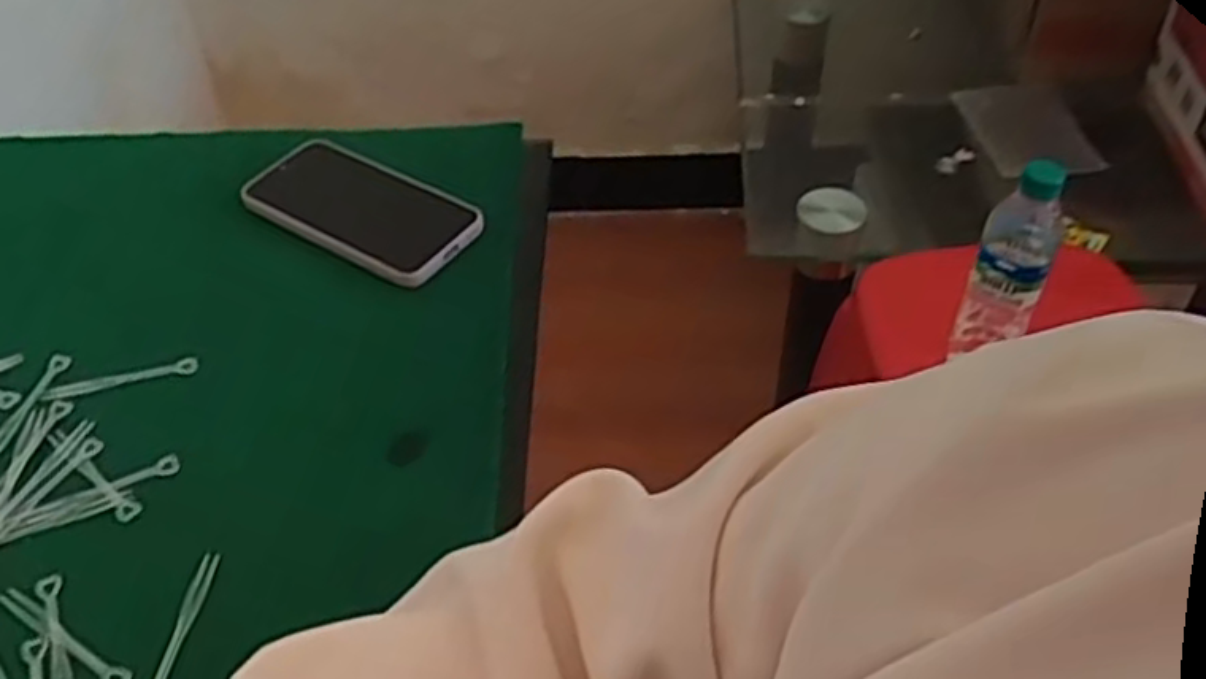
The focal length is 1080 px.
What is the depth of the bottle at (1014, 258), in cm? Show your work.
Endpoints: (1043, 159), (987, 344)
Real size ≈ 16.6 cm
Size in the image = √((1043 − 987)² + (344 − 159)²) = 193 px
Distance from the camera = focal length × real size ÷ size in the image = 1080 × 16.6 ÷ 193 = 92.9 cm
